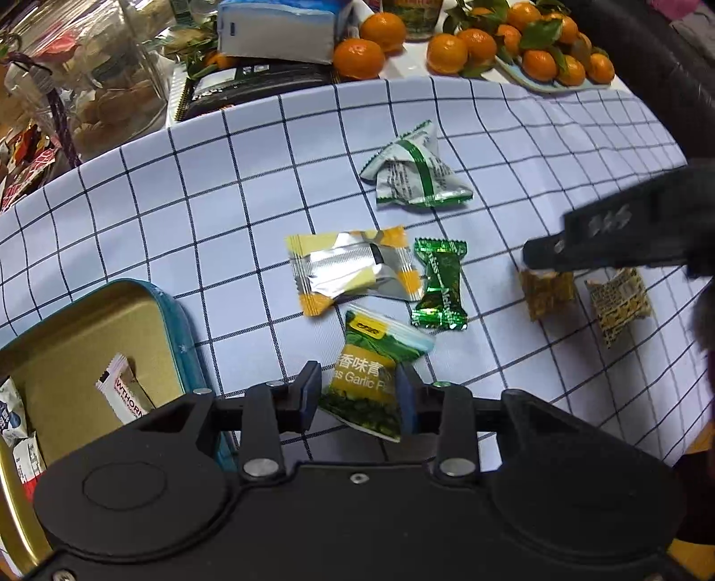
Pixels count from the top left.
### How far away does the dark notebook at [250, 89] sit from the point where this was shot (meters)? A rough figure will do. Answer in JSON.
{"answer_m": 0.23}

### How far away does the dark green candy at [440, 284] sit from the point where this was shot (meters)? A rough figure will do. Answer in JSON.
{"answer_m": 0.19}

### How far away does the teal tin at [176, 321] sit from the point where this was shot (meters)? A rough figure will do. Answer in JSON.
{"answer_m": 0.17}

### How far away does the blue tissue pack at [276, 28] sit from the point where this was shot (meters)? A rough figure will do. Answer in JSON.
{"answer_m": 0.20}

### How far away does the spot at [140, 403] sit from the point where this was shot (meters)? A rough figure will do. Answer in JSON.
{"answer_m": 0.16}

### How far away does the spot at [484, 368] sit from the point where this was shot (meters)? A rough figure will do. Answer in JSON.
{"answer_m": 0.19}

